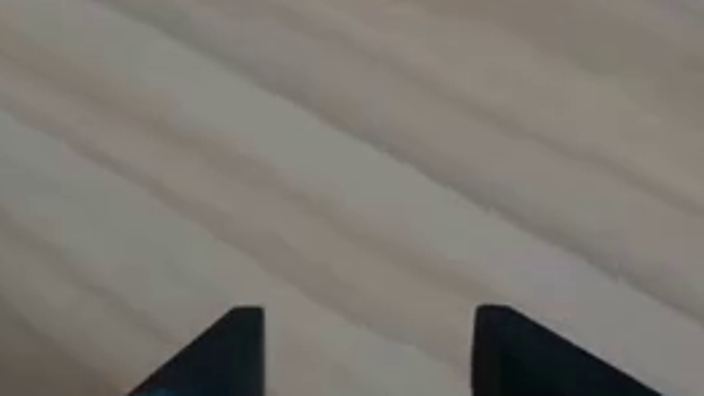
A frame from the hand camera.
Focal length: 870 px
Can you tell how far the surface at column 260, row 14 is from the camera? Answer in inches.
Answer:
13.2
Straight-line distance, the surface at column 643, row 17 to the surface at column 6, row 20? Answer in inches.
Answer:
9.7
Estimate the distance that separates the surface at column 349, row 202 and the surface at column 333, row 362. Answer in inches.
Answer:
2.2
Tell me whether the surface at column 228, row 338 is closer to the camera than the surface at column 143, row 346. Write 1 for yes and 0 for no.
Answer:
1
Give me the range from the camera to the surface at column 349, row 202. Answer in inches.
Answer:
12.0
Could you check if the surface at column 6, row 20 is closer to the camera than 6 in? Write 1 for yes and 0 for no.
Answer:
0
Distance of the surface at column 333, row 362 from the lens? Answer in inches.
Answer:
11.3
